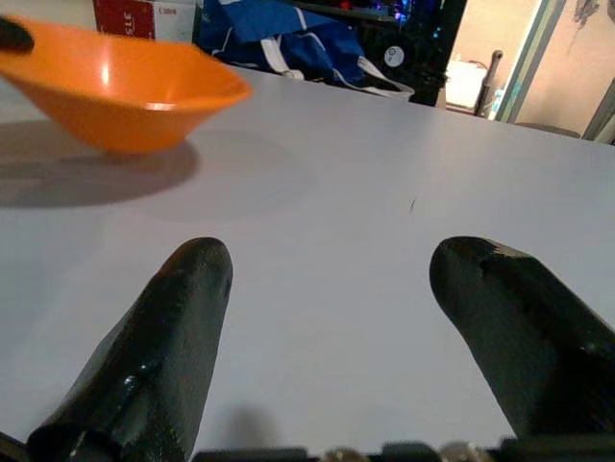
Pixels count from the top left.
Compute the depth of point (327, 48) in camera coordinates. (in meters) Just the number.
0.863

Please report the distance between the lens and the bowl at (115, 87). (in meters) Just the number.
0.357

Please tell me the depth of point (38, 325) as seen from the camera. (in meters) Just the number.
0.177

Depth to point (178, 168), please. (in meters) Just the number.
0.340

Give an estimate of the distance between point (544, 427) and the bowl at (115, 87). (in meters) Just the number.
0.396

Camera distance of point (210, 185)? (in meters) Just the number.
0.322

